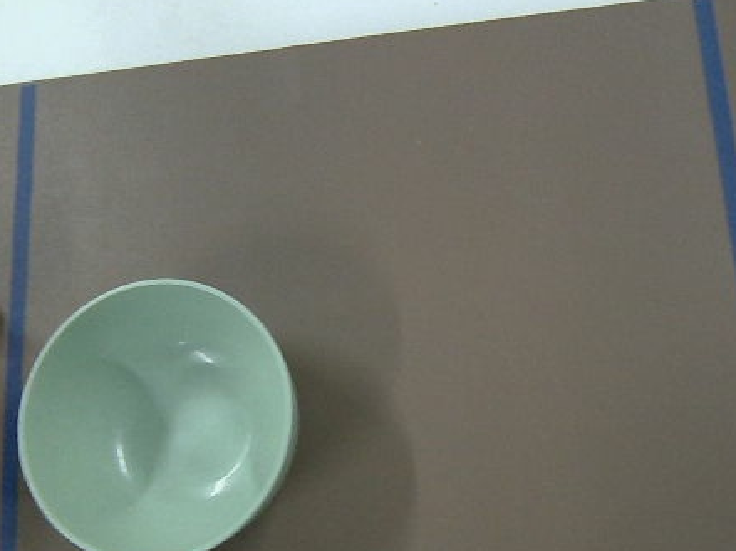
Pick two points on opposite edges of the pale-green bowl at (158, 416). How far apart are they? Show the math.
Real size ≈ 13.3 cm
Opposite edges: (37, 500), (274, 342)
Apparent size = sqrt((274 - 37)^2 + (500 - 342)^2) = 285 px
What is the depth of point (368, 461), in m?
0.402
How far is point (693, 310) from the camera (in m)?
0.395
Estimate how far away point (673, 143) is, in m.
0.414
